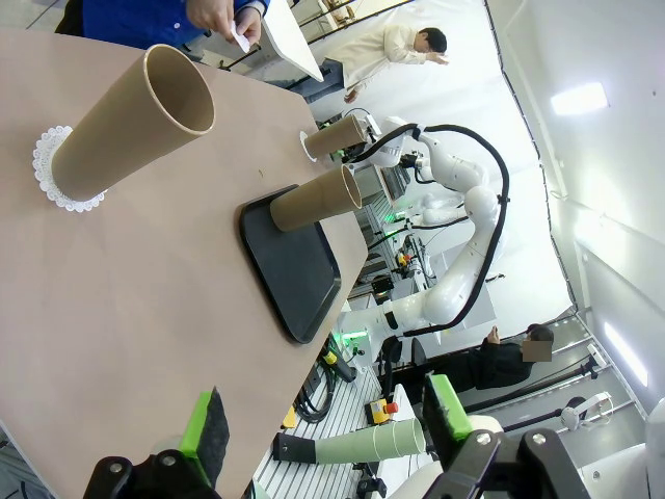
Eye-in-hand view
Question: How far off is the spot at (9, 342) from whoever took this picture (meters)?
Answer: 0.210 m.

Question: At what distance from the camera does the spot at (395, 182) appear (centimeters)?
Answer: 259.3 cm.

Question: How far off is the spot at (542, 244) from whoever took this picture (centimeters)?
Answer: 335.2 cm.

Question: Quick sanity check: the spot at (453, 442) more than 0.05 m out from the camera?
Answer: Yep.

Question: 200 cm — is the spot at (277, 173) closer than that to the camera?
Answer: Yep.

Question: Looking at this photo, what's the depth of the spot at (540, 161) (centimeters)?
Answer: 317.2 cm.

